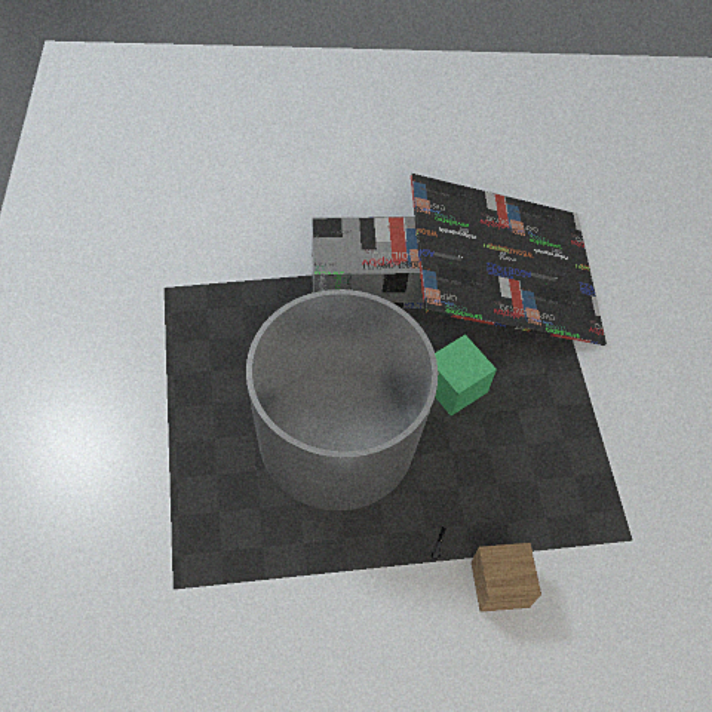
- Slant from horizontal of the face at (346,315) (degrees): 88
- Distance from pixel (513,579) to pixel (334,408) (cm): 20.1
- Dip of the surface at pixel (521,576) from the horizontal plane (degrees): 0
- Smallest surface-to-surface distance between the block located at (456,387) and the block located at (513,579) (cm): 12.6
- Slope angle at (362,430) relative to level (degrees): 0
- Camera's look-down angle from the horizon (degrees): 60
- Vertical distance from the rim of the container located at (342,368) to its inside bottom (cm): 10.7
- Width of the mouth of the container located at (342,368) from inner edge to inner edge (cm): 13.0
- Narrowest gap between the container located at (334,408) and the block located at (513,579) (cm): 8.2
